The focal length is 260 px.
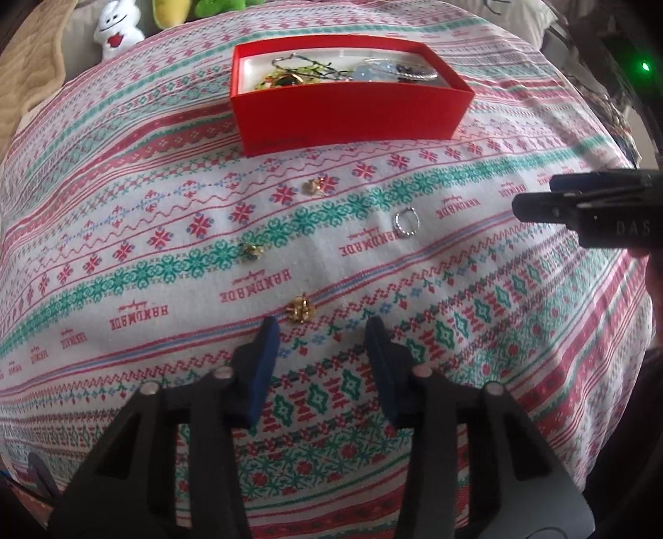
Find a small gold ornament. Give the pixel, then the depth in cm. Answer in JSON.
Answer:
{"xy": [299, 311], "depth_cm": 13.0}

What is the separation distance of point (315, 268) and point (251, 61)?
0.597 feet

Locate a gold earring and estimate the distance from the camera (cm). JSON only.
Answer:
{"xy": [317, 185], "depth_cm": 16.0}

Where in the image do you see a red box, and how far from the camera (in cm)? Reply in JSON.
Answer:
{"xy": [352, 110], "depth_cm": 15.2}

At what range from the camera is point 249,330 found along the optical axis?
0.12m

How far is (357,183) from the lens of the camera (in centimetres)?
16.2

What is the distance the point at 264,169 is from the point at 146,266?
10.2 centimetres

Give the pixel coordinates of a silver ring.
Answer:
(407, 221)

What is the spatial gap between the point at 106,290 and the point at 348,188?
0.17 meters

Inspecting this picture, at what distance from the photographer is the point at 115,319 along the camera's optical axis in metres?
0.11

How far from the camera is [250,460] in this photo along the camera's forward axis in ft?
0.30

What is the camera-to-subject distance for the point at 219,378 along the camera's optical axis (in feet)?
0.24

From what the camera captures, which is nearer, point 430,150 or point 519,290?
point 519,290

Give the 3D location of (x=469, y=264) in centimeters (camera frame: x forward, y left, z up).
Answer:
(14.0, -9.3, -0.2)

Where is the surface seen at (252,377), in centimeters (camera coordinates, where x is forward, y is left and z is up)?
(7.7, 2.3, -3.8)

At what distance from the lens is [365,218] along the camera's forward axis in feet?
0.51

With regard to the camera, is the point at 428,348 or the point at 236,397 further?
the point at 428,348

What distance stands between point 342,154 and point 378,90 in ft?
0.18

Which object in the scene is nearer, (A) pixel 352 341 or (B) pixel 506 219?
(A) pixel 352 341

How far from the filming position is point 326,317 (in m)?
0.13

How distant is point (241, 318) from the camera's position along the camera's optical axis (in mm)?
126
